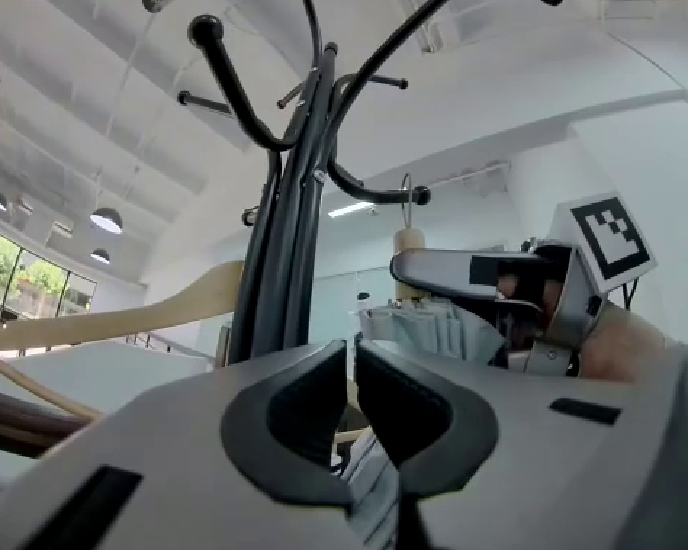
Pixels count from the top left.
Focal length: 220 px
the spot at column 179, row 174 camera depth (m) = 2.85
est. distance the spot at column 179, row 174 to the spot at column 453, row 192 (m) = 4.34
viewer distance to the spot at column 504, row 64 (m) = 0.88
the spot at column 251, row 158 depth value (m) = 2.52
